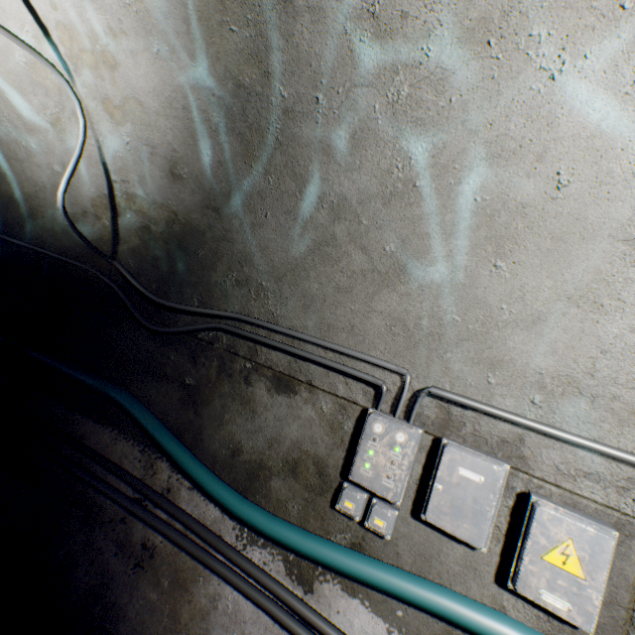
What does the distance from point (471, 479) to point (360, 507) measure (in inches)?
23.8

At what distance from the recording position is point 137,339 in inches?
102

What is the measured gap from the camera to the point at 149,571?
2139 millimetres

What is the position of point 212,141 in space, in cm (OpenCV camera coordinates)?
(-66, -111, 199)

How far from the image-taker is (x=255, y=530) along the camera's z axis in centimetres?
186

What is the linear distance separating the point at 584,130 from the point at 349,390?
1574mm

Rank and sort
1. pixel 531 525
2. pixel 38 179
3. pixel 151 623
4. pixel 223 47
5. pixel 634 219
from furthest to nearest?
pixel 38 179 → pixel 151 623 → pixel 223 47 → pixel 531 525 → pixel 634 219

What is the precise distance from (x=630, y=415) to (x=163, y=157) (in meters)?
2.94

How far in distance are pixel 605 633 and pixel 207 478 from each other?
2.04 metres

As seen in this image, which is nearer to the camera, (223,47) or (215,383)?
(223,47)

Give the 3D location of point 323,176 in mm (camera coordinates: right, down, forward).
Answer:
(35, -774, 1738)

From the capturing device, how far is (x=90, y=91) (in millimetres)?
2133

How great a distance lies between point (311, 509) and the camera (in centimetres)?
190

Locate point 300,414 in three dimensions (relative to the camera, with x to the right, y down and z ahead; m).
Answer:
(-0.11, 0.63, 2.06)

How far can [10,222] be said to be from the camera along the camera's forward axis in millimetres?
2836

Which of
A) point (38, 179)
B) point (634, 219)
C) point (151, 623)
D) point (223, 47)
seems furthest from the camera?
point (38, 179)

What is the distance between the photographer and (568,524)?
130cm

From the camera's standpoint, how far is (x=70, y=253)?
2.78 m

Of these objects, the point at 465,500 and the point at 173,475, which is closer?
the point at 465,500

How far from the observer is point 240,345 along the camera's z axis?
2.31m

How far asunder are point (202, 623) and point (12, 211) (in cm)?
355

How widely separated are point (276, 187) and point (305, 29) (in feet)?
2.41

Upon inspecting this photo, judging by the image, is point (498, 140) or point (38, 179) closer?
point (498, 140)
